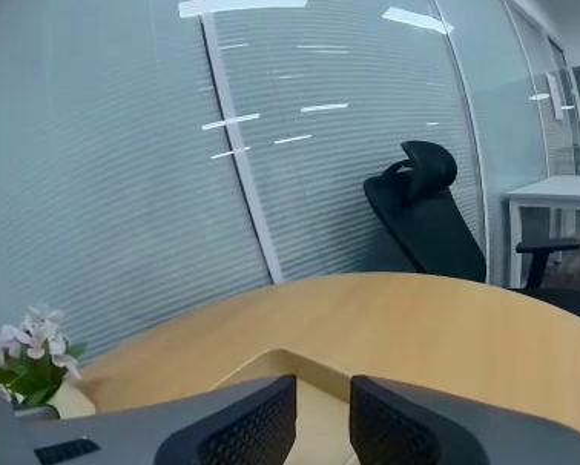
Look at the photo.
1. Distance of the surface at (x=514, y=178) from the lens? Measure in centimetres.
101.1
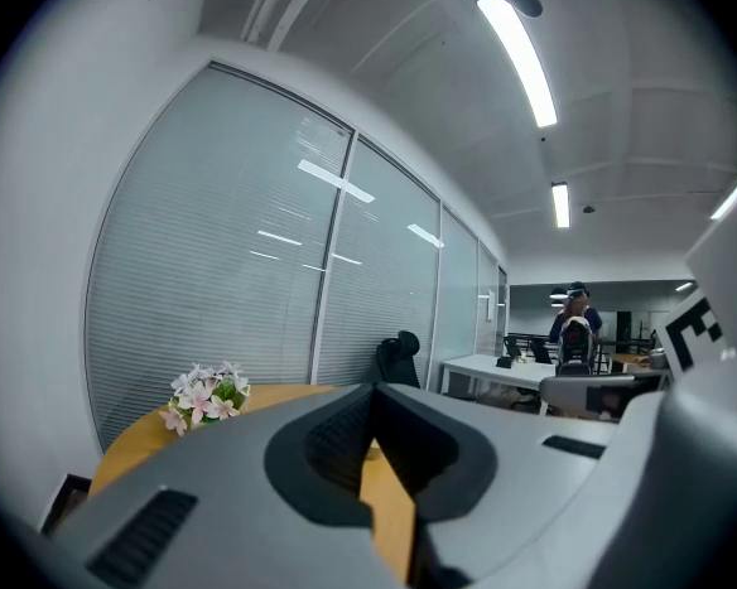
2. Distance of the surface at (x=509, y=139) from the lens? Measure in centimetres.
161.0
